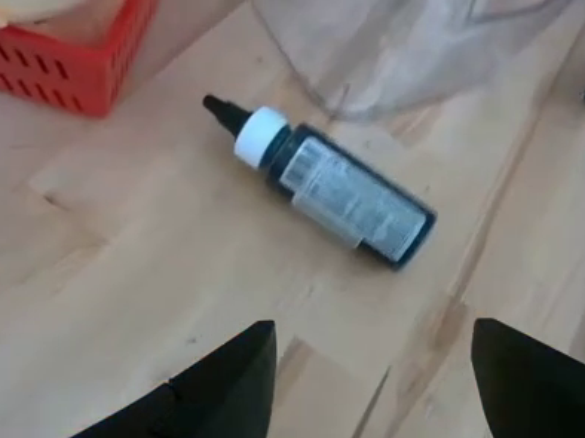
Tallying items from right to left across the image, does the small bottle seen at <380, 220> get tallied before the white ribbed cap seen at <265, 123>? yes
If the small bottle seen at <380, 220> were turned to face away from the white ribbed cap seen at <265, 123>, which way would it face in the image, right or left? right
